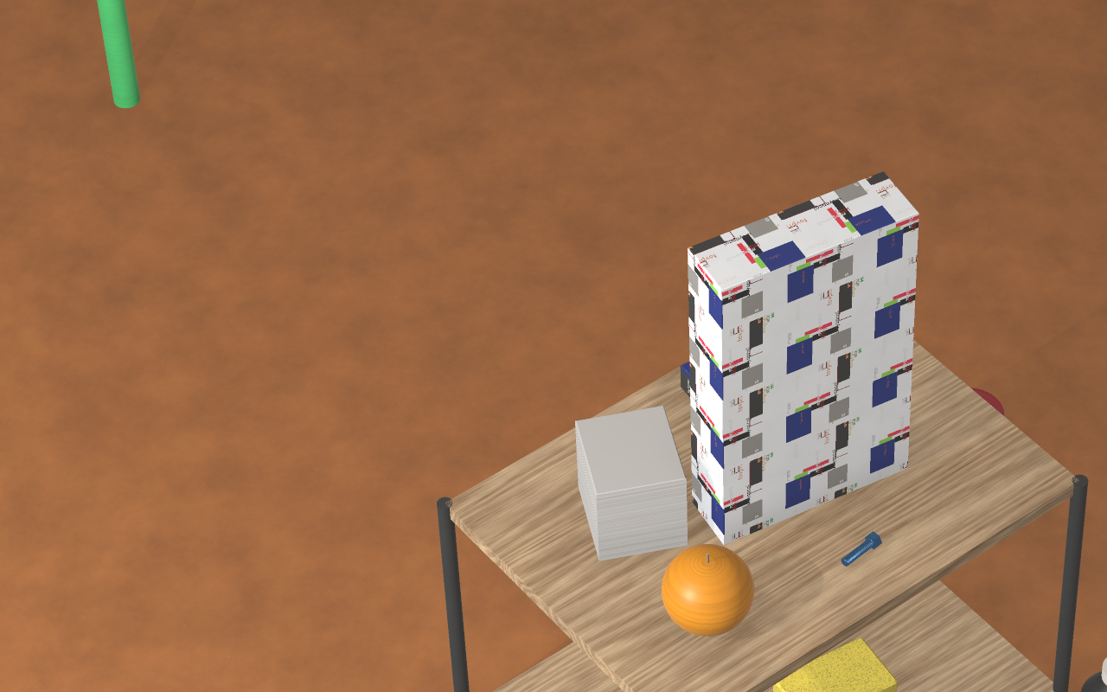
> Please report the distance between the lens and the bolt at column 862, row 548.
about 3.07 metres
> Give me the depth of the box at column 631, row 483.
about 3.03 metres
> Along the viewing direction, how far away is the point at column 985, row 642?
about 3.36 metres
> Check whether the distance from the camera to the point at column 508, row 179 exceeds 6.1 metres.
no
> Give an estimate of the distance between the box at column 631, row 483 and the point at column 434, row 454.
about 0.57 metres
